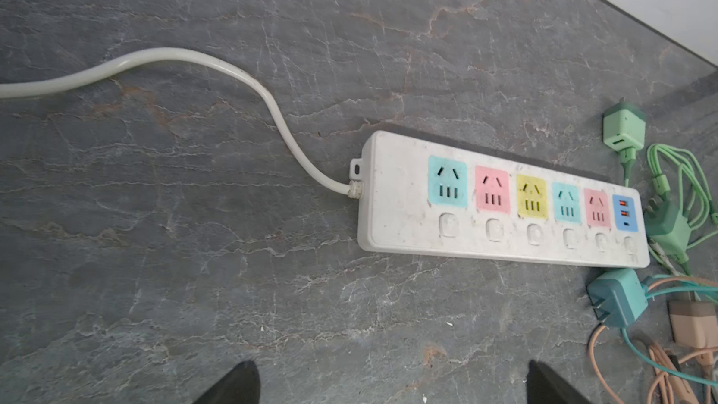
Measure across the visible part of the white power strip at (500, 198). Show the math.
Physical span ≈ 7.8 cm
Opposite edges: (496, 258), (503, 159)
Apparent span = √((503 − 496)² + (258 − 159)²) = 99 px
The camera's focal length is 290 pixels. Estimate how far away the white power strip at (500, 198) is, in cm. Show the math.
Depth = focal length × physical span / apparent span = 290 × 7.8 / 99 = 22.8 cm
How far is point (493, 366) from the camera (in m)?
0.238
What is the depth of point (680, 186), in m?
0.397
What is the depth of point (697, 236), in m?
0.394
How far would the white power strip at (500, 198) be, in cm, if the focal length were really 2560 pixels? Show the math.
Depth = focal length × physical span / apparent span = 2560 × 7.8 / 99 = 201.7 cm
